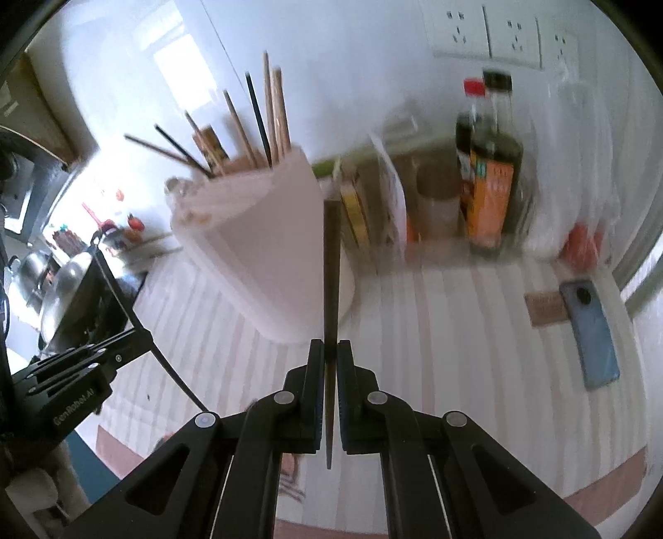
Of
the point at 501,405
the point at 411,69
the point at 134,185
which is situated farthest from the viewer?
the point at 134,185

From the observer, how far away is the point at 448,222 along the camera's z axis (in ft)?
0.928

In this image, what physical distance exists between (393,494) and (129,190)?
52.1cm

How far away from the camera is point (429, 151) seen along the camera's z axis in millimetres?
312

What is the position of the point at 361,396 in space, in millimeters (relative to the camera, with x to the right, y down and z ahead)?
(9, 38, 77)

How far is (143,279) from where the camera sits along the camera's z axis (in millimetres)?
435

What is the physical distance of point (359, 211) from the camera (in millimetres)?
291

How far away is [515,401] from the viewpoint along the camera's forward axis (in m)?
0.158

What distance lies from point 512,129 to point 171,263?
0.583 m

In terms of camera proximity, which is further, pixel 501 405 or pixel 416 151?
pixel 416 151

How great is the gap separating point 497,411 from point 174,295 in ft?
1.519

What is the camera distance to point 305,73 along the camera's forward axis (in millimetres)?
248

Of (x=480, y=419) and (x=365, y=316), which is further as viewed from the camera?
(x=365, y=316)

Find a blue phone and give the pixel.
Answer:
[593,332]

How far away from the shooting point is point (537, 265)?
0.220 m

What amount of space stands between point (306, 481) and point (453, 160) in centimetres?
42.9

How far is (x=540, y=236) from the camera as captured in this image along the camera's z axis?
0.787 ft

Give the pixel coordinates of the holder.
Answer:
(261, 249)

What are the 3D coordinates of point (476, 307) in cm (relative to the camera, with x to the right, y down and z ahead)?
(13.9, 2.7, 22.0)
